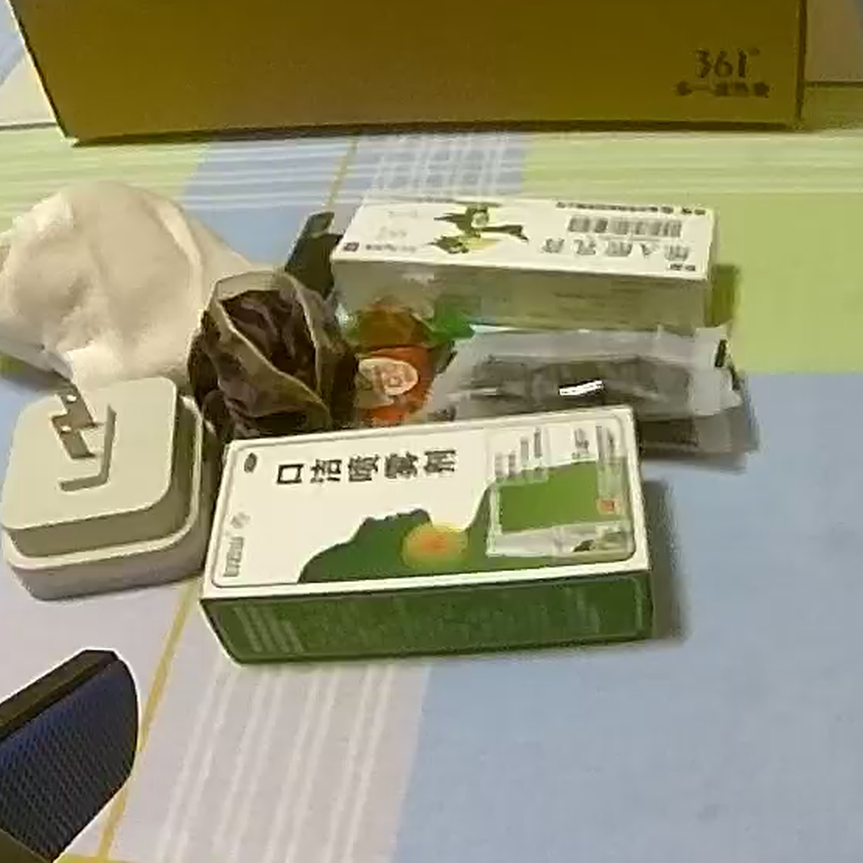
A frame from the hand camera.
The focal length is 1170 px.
Physically, the white-and-green box located at (405, 540) is about 11.4 cm in length.
The white-and-green box located at (405, 540) is roughly 6.3 cm across.
In this image, the depth of the white cloth located at (94, 286) is roughly 37.6 cm.
